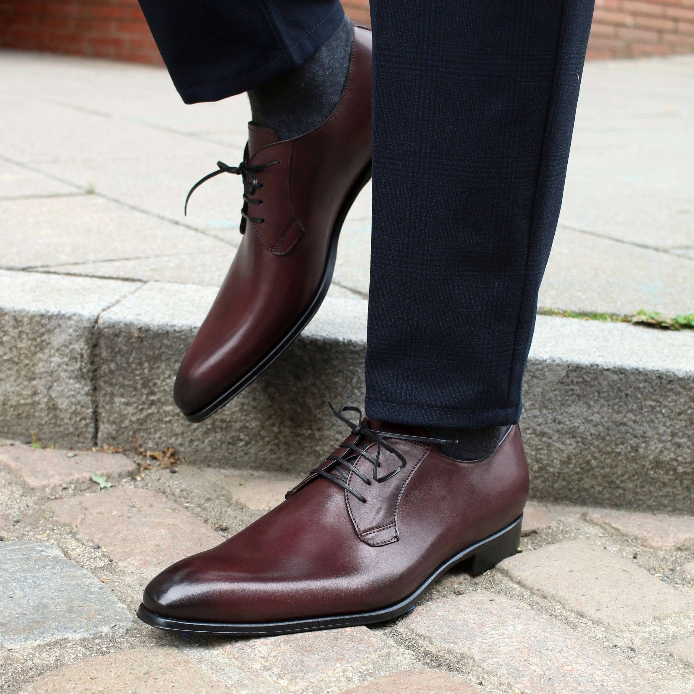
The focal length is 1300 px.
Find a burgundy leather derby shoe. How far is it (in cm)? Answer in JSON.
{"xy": [282, 243], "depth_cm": 101.7}
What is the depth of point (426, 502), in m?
0.895
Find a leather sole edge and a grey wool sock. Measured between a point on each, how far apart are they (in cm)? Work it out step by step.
Leather sole edge: at (472, 552), depth ≈ 92.9 cm
Grey wool sock: at (305, 89), depth ≈ 101.3 cm
Difference across the image ≈ 36.9 cm
Depth difference = 101.3 − 92.9 = 8.4 cm
Total distance = √(difference across the image² + depth difference²) = √(36.9² + 8.4²) = 37.8 cm
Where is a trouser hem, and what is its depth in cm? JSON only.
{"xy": [441, 415], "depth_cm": 87.0}
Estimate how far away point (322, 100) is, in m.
1.024
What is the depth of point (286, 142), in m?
1.015
